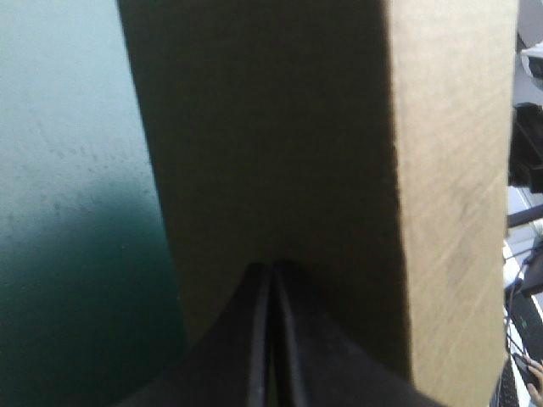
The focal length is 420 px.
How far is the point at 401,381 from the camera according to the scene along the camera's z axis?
0.211ft

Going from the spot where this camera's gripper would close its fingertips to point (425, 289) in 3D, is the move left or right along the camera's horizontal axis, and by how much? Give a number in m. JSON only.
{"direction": "right", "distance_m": 0.041}

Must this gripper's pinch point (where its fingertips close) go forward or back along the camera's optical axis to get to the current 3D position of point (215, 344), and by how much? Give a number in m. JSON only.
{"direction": "back", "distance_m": 0.044}

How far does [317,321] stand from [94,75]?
386 millimetres

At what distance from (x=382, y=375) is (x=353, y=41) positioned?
6.7cm

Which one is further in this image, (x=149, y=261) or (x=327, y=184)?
(x=149, y=261)

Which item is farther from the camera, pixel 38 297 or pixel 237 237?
pixel 38 297

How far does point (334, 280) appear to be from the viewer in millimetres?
113

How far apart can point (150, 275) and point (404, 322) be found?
28.6cm

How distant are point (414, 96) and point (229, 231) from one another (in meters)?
0.069

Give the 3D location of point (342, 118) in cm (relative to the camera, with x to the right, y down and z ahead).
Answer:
(1.7, -1.5, 9.9)

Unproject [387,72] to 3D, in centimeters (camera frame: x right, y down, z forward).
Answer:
(2.5, -2.4, 9.0)

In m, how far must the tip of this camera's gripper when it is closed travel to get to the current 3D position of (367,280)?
0.028

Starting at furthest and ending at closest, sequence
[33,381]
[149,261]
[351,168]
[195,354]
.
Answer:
[149,261] > [33,381] > [351,168] > [195,354]

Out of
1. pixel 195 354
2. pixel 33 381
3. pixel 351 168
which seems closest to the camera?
pixel 195 354

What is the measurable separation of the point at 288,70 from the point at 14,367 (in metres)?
0.263

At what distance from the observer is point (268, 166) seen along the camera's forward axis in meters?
0.116

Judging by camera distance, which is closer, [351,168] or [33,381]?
[351,168]

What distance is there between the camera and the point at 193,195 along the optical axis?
0.463ft

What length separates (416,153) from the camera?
0.104 metres

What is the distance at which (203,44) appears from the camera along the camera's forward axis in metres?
0.119

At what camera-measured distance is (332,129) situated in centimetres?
10.2

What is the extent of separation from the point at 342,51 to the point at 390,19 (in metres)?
0.012

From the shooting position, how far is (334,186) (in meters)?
0.106

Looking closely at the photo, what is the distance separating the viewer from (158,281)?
35.9 centimetres

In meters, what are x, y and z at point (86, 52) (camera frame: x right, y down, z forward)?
(-0.174, -0.124, 0.405)

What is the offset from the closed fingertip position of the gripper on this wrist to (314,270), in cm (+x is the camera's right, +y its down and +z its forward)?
(1.1, -0.7, -0.4)
